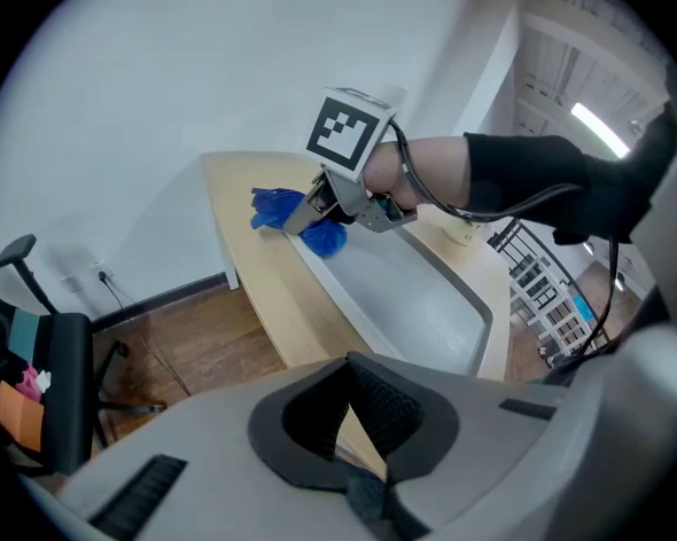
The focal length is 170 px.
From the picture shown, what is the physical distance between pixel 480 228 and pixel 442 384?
1.922ft

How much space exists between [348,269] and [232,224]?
0.695 feet

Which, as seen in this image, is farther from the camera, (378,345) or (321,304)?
(321,304)

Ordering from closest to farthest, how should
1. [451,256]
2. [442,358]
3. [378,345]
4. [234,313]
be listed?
[378,345]
[442,358]
[451,256]
[234,313]

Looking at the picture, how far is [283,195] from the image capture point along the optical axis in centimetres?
21.7

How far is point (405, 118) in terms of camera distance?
867 mm

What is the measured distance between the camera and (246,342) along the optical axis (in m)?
0.801

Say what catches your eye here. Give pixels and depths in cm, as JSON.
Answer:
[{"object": "cloth", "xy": [279, 208], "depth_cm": 22.5}]

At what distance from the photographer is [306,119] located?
59.3 cm

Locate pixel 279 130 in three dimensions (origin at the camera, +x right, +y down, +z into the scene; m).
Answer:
(-0.242, -0.566, 0.567)

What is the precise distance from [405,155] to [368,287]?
0.567 feet

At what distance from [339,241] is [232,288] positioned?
0.984 m

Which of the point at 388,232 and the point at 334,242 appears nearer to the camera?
the point at 334,242

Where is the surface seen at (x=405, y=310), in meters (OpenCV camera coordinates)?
(0.098, 0.058, 0.239)

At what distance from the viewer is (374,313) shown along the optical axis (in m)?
0.218

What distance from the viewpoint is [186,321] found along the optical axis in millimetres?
745

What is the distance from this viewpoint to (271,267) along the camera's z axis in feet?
0.761

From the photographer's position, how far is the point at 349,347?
18.7 cm
